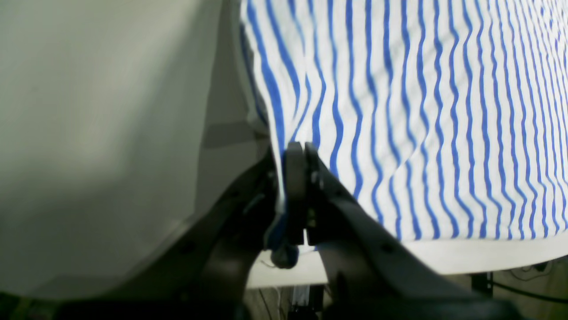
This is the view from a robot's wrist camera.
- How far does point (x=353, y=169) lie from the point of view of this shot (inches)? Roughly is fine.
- Approximately 7 in.
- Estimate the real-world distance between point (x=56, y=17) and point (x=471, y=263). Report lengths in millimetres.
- Approximately 340 mm.
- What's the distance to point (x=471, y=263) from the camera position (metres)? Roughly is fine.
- Approximately 0.21 m.
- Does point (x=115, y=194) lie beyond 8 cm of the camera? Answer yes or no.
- Yes.
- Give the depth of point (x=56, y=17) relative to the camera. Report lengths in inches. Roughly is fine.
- Approximately 5 in.
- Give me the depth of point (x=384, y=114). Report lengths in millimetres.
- Approximately 188 mm.
